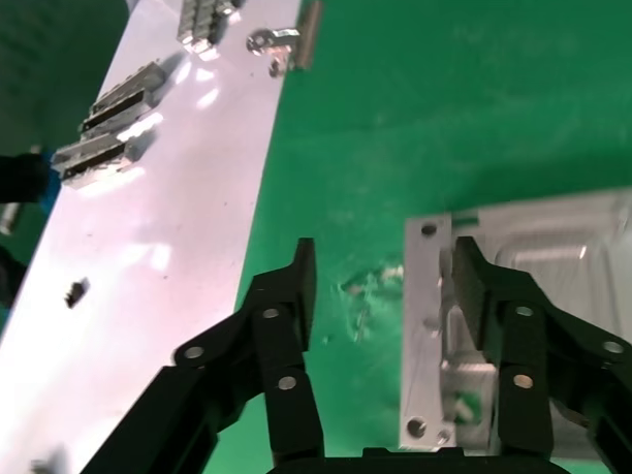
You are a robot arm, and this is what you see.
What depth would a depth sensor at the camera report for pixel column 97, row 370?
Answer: Approx. 19.8 in
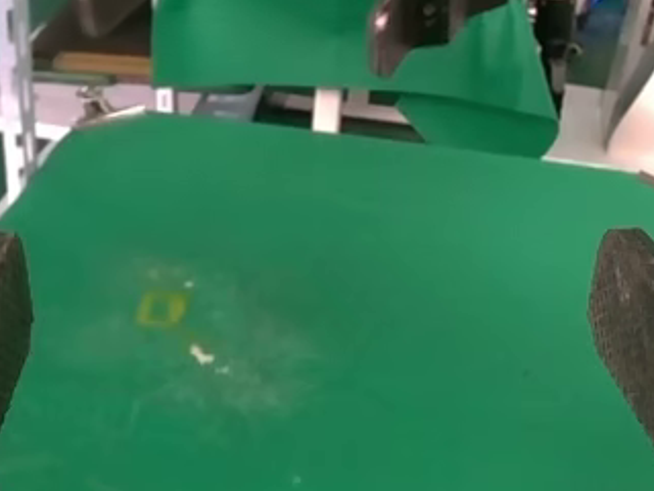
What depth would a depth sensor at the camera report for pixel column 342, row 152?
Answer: Approx. 32.5 in
